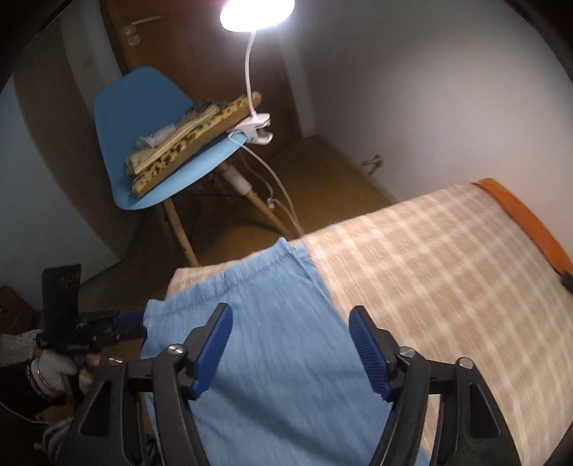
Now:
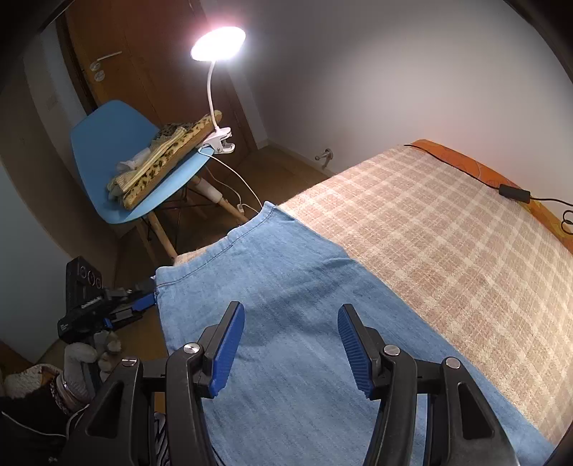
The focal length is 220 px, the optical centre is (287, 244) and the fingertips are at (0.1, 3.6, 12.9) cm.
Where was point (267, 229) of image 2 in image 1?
[274, 281]
